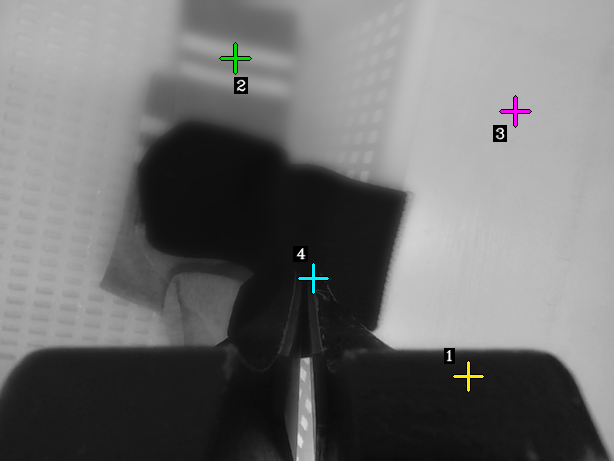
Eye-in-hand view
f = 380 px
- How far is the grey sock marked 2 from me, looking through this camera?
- 24.8 cm
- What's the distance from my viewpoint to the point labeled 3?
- 30.9 cm
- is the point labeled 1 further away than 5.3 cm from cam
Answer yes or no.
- no
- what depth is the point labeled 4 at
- 13.6 cm
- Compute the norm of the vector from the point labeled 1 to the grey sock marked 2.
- 26.0 cm
